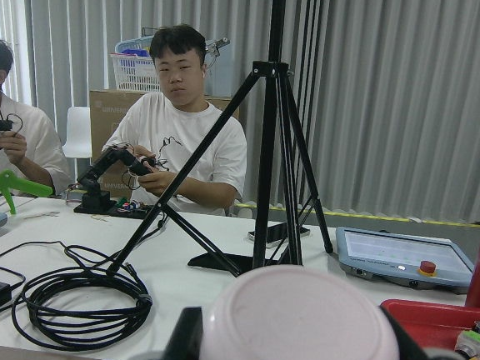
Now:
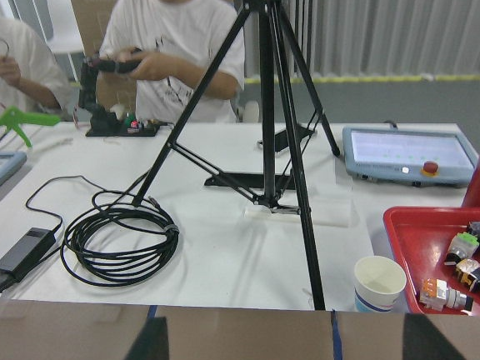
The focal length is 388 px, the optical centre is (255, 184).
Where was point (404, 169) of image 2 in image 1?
[400, 267]
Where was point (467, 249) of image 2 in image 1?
[476, 347]
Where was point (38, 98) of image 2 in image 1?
[35, 179]
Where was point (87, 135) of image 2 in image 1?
[75, 210]
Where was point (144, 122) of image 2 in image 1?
[136, 204]
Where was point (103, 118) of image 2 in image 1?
[96, 195]
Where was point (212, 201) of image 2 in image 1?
[193, 280]
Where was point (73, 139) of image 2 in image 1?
[60, 213]
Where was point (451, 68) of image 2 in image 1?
[437, 214]
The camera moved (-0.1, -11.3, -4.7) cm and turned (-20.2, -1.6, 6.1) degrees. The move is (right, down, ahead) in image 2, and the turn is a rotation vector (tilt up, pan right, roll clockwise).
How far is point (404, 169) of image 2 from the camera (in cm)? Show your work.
In image 1: (400, 267)
Lens distortion: small
Without the rotation = (400, 267) rotated by (20.2, 1.6, -6.1) degrees = (412, 112)
Shift in y = 112 - 169 = -57 px
Pixels from centre = 112 - 184 = -72 px
Depth = (focal length * move down - pixels from centre * move ahead) / shift = (388 * (-11.3) - (-72) * (-4.7)) / (-57) = (-4384.4 - 338.4) / (-57) = -4722.8 / (-57) = 82.9 cm
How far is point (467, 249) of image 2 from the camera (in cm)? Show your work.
In image 1: (476, 347)
Lens distortion: small
Without the rotation = (476, 347) rotated by (20.2, 1.6, -6.1) degrees = (483, 180)
Shift in y = 180 - 249 = -69 px
Pixels from centre = 180 - 184 = -4 px
Depth = (focal length * move down - pixels from centre * move ahead) / shift = (388 * (-11.3) - (-4) * (-4.7)) / (-69) = (-4384.4 - 18.8) / (-69) = -4403.2 / (-69) = 63.8 cm
